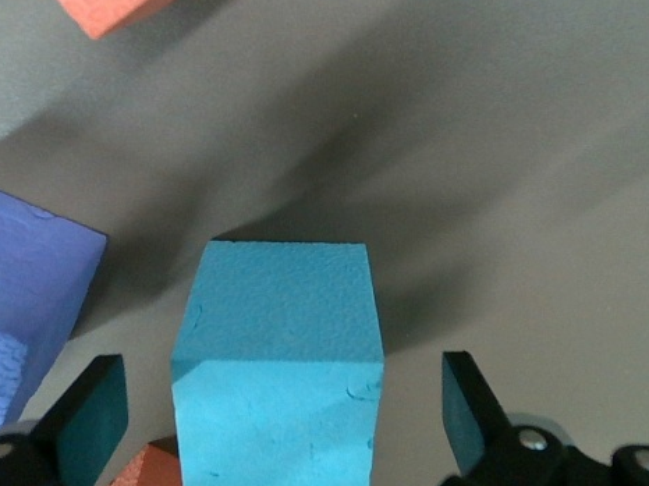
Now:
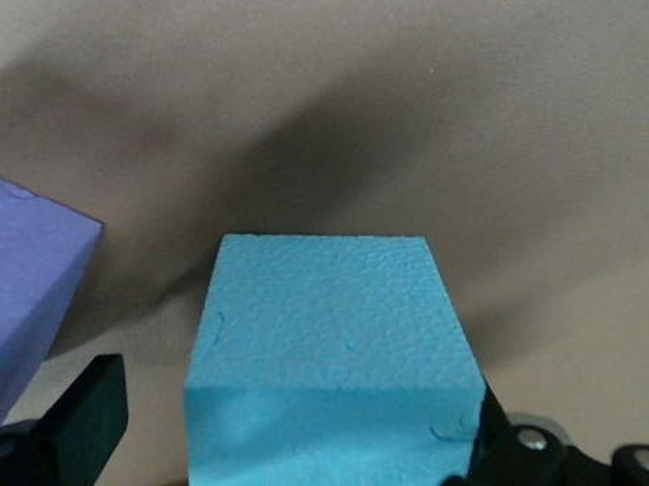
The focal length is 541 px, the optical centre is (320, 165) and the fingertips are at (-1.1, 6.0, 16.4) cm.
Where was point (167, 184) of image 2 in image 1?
[157, 205]
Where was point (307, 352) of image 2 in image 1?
[260, 336]
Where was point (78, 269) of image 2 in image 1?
[90, 271]
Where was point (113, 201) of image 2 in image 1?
[115, 218]
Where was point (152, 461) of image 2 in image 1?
[157, 415]
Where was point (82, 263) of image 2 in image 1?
[93, 267]
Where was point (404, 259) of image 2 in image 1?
[345, 263]
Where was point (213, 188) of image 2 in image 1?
[196, 207]
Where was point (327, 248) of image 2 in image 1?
[287, 253]
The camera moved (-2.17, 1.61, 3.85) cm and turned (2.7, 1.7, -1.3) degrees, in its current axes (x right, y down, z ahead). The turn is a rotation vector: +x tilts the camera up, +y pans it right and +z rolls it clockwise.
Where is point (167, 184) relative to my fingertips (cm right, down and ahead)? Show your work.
Same point in image 1: (157, 205)
Lens distortion: small
Without the rotation = (157, 205) rotated by (-2.7, -1.7, 1.3) degrees = (137, 227)
Disparity in y = 227 - 184 = 43 px
Pixels from centre = 227 - 165 = 62 px
Depth = (focal length · move down - pixels from centre · move ahead) / disparity = (541 · 1.61 - 62 · 3.85) / 43 = (871.01 - 238.7) / 43 = 632.31 / 43 = 14.7 cm
Right of the camera = (x - centre x) · depth / focal length = (167 - 320) · 14.7 / 541 = -4.2 cm
Down from the camera = (y - centre y) · depth / focal length = (184 - 165) · 14.7 / 541 = 0.5 cm
From the fingertips = (right, down, depth) - fingertips = (-4.2, 0.5, 14.7) - (-1.1, 6.0, 16.4) = (-3.1, -5.5, -1.7) cm
Is that point where the fingertips would close? no
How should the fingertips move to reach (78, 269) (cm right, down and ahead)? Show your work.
Same point in image 1: (90, 271)
Lens distortion: small
Without the rotation = (90, 271) rotated by (-2.7, -1.7, 1.3) degrees = (66, 294)
Disparity in y = 294 - 269 = 25 px
Pixels from centre = 294 - 165 = 129 px
Depth = (focal length · move down - pixels from centre · move ahead) / disparity = (541 · 1.61 - 129 · 3.85) / 25 = (871.01 - 496.65) / 25 = 374.36 / 25 = 15.0 cm
Right of the camera = (x - centre x) · depth / focal length = (78 - 320) · 15.0 / 541 = -6.7 cm
Down from the camera = (y - centre y) · depth / focal length = (269 - 165) · 15.0 / 541 = 2.9 cm
From the fingertips = (right, down, depth) - fingertips = (-6.7, 2.9, 15.0) - (-1.1, 6.0, 16.4) = (-5.6, -3.1, -1.4) cm
Is that point where the fingertips would close? no
